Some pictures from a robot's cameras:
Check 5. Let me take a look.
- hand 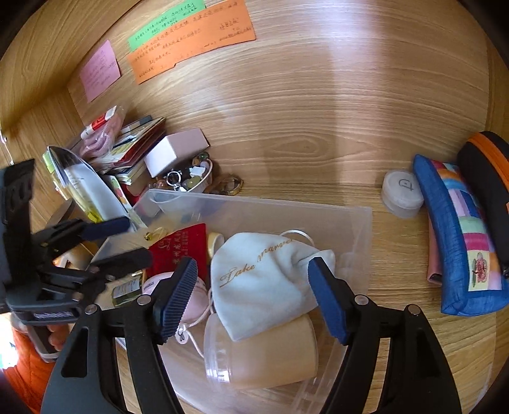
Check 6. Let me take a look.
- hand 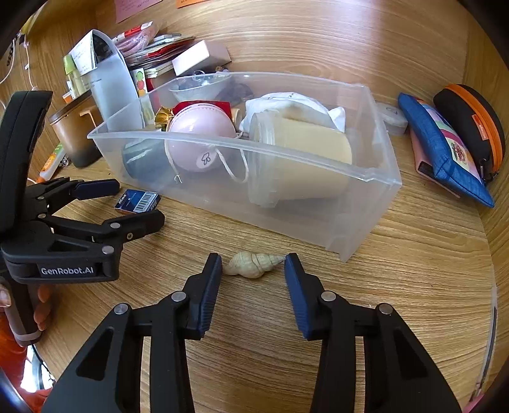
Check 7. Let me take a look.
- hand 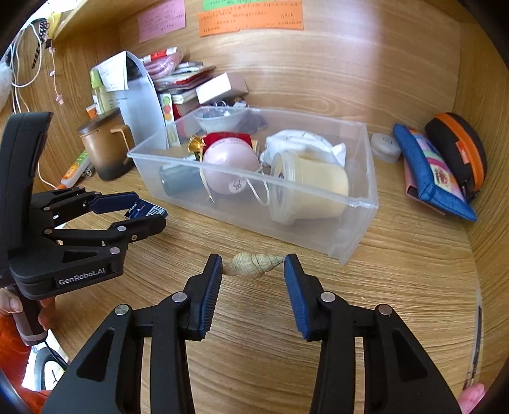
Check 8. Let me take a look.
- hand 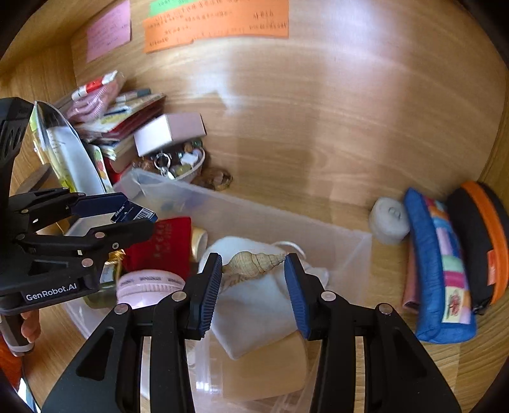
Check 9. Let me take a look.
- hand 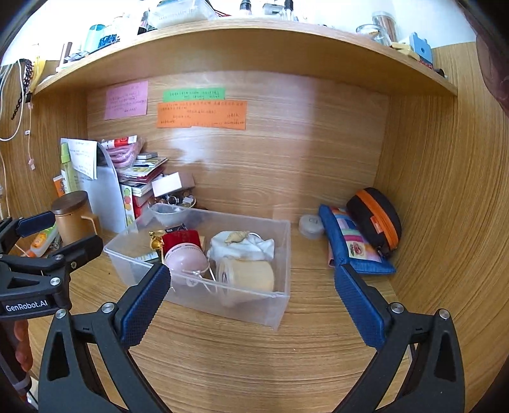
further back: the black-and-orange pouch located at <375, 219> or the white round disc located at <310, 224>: the white round disc
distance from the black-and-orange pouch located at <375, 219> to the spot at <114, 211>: 523 mm
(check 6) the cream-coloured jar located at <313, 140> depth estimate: 113 mm
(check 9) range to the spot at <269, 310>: 207 mm
